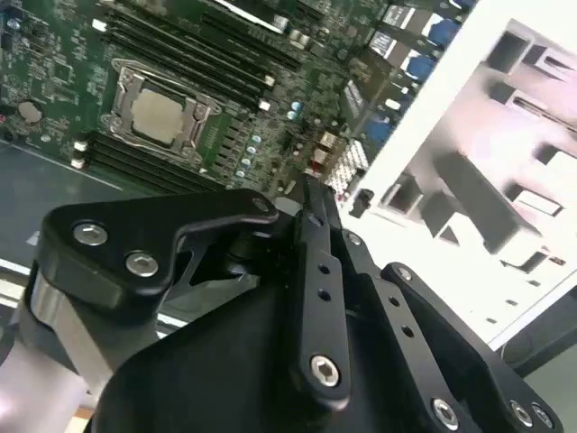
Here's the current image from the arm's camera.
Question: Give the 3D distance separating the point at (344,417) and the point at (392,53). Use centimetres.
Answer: About 22.3 centimeters

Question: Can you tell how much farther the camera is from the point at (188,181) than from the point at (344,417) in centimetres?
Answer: About 30.8 centimeters

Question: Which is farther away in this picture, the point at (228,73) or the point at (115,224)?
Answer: The point at (228,73)

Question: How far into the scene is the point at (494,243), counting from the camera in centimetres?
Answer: About 25.5 centimeters

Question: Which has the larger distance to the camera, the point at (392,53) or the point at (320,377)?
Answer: The point at (392,53)

